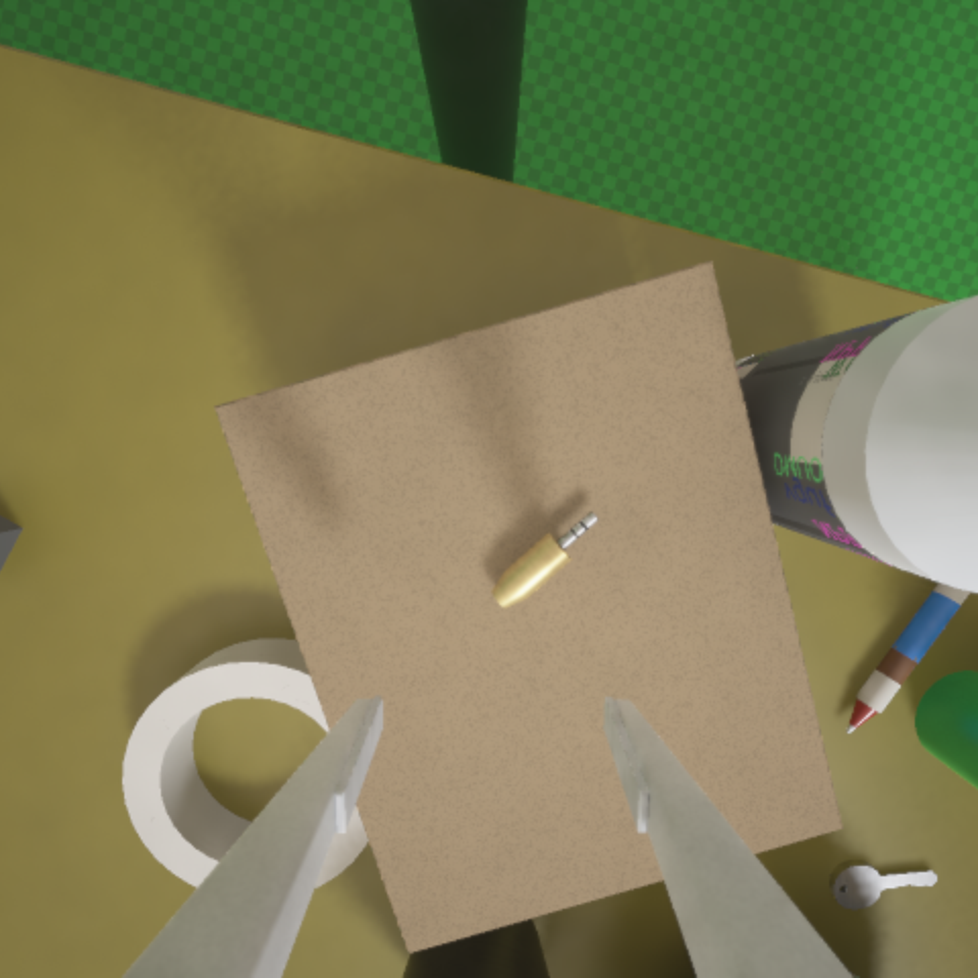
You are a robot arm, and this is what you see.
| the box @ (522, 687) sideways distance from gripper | 0.9 cm to the right |
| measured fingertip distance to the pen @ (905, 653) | 21.1 cm |
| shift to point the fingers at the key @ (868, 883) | 17.8 cm to the right, 15.4 cm down |
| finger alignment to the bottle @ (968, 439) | 9.4 cm to the right, 6.5 cm up |
